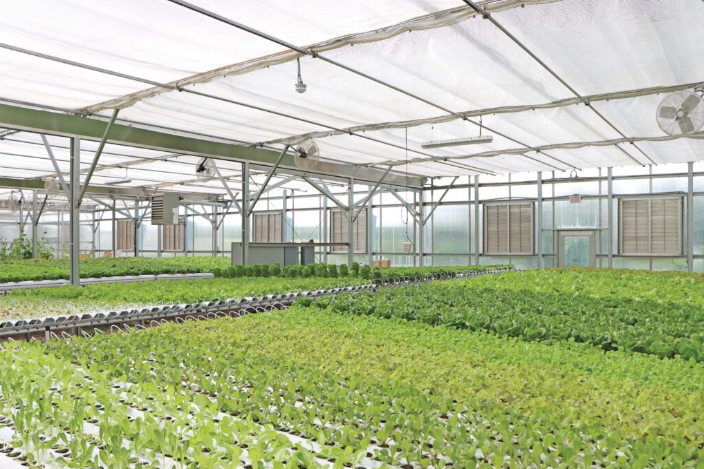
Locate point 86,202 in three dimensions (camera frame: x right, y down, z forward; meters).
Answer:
(-11.68, -1.43, 23.13)

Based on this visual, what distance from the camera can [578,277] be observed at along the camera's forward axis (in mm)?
9328

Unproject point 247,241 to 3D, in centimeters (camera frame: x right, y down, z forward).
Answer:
(-216, 14, 1088)

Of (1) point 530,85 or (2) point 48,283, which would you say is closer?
(1) point 530,85

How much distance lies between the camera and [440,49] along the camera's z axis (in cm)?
546

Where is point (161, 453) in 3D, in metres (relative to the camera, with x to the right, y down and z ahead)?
(-0.76, 0.88, 2.11)

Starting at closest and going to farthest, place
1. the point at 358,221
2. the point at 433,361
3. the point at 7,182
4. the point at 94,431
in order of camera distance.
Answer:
the point at 94,431 < the point at 433,361 < the point at 7,182 < the point at 358,221

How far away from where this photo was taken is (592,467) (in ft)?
6.06

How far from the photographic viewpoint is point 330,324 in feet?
15.1

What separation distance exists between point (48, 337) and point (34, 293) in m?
2.09

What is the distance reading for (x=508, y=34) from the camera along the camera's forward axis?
5066 mm

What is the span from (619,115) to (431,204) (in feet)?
33.0

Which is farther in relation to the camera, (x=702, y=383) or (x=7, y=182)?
(x=7, y=182)

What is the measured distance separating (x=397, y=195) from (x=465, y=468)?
15611 millimetres

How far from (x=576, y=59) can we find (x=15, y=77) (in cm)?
647

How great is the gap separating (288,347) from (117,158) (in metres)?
10.1

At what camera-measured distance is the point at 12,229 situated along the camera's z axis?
1284 inches

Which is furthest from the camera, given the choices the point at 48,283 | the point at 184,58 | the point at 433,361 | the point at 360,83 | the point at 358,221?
the point at 358,221

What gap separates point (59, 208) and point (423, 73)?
1338 centimetres

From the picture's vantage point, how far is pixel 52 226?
1278 inches

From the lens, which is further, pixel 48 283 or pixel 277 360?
pixel 48 283

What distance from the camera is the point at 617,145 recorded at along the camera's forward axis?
11.2 metres

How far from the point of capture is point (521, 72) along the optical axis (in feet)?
20.7
